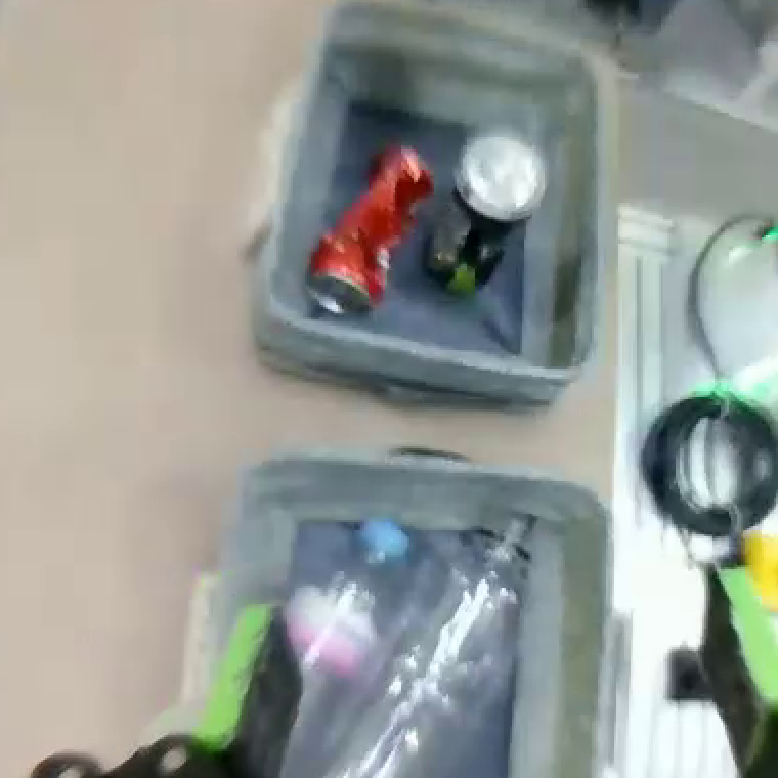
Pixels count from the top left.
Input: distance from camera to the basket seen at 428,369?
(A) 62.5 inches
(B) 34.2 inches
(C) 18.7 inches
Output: C
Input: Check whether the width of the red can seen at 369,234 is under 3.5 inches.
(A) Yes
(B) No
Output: A
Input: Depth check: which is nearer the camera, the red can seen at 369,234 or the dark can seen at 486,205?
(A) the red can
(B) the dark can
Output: B
